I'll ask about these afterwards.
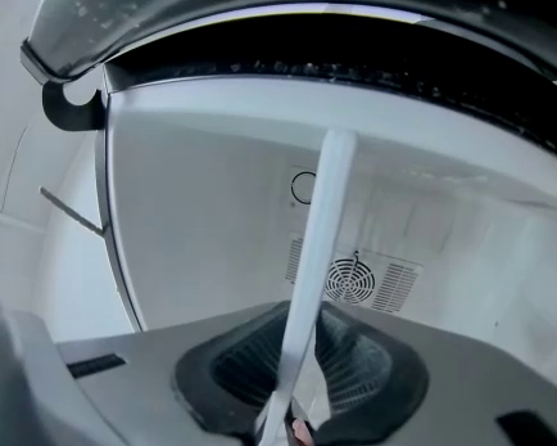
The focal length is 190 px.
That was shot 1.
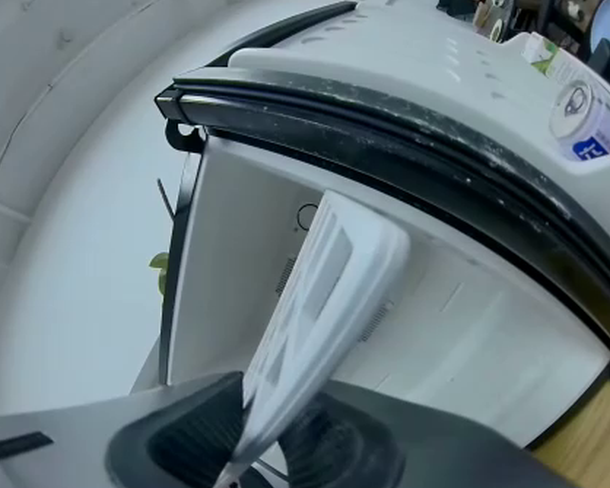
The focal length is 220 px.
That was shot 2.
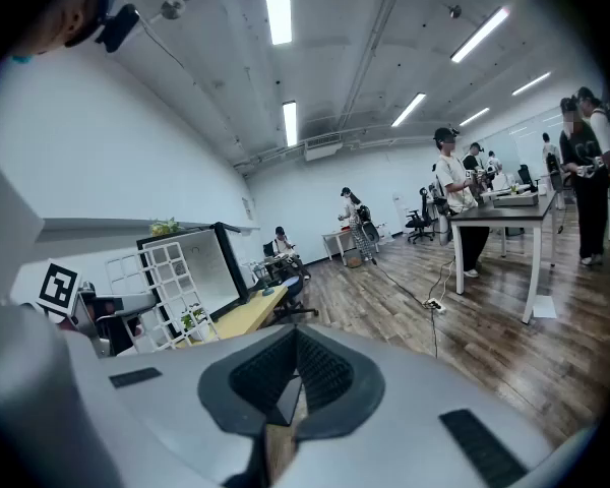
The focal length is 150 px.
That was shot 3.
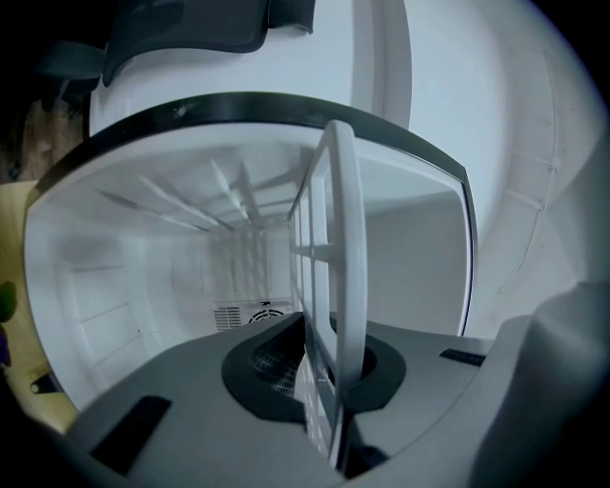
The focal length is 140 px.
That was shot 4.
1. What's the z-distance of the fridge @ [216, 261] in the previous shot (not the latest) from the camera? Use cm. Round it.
81 cm
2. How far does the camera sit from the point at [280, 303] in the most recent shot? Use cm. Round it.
23 cm
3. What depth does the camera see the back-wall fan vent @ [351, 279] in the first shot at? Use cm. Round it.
26 cm
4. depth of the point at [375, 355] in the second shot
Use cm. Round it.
37 cm
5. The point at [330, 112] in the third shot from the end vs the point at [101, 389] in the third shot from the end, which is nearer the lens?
The point at [330, 112] in the third shot from the end
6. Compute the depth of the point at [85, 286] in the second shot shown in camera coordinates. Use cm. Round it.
69 cm
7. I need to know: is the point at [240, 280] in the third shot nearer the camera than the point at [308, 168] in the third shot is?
Yes
